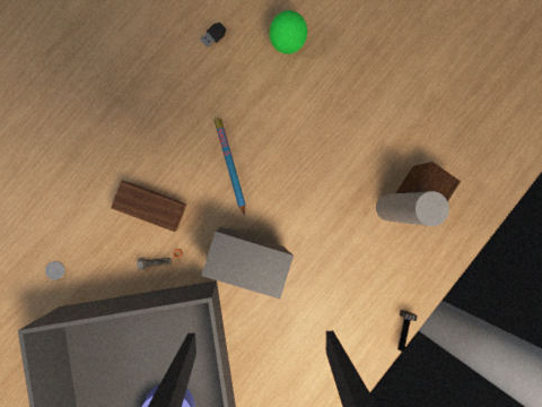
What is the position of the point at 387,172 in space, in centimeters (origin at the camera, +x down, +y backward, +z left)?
(-3.8, -37.7, -14.2)

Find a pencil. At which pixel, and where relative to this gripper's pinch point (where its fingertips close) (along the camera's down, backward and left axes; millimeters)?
(230, 164), offset (-115, -194, 41)

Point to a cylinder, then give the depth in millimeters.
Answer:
(413,208), 294 millimeters

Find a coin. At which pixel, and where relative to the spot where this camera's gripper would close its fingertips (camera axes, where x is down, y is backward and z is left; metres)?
(55, 270), offset (0.006, -0.180, 0.237)

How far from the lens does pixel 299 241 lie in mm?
366

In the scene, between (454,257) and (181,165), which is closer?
(181,165)

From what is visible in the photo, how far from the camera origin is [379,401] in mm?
1263

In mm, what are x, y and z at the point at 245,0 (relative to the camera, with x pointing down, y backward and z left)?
(-239, -359, 30)

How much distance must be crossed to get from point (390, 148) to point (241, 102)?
7.44 inches

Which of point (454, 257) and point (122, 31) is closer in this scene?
point (122, 31)

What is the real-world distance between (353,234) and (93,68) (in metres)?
0.360

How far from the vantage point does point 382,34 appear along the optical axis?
1.234 ft

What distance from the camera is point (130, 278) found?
34.5cm

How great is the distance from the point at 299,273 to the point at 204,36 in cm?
29.6

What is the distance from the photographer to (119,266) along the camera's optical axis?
1.129 ft

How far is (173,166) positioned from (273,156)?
4.65 inches

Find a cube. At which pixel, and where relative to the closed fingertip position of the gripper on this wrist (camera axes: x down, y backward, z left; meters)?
[429,180], offset (-0.095, -0.187, -0.179)

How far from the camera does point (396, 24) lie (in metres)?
0.378

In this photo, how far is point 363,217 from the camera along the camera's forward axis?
374mm

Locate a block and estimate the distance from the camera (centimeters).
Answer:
[247, 262], 29.6 centimeters

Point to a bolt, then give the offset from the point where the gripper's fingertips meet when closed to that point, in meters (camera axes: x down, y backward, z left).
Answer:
[145, 262], offset (-0.003, -0.183, 0.137)

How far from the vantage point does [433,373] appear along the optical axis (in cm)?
128.6
